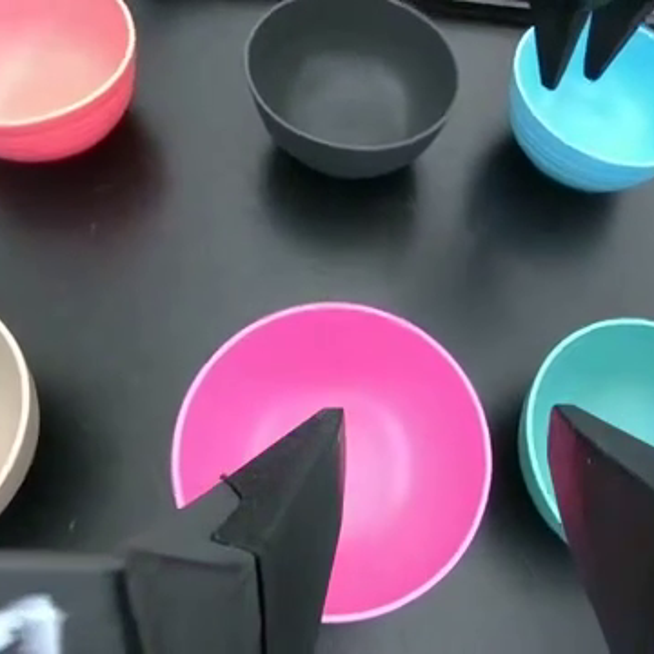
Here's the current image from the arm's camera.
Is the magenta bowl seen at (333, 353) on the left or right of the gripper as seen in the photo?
left

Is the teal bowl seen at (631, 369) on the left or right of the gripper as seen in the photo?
right

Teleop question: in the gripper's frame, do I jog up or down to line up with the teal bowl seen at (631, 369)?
down

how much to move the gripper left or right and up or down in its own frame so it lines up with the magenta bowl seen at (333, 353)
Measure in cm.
4.2 to the left, 7.0 down

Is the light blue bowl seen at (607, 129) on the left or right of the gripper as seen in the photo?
right

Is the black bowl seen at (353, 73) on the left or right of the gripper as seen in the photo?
left

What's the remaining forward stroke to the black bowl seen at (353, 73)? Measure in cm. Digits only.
40.3

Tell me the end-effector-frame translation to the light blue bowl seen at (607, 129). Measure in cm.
16.8 to the right, 4.0 up, 41.4 forward

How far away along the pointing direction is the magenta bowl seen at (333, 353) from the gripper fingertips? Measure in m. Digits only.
0.202

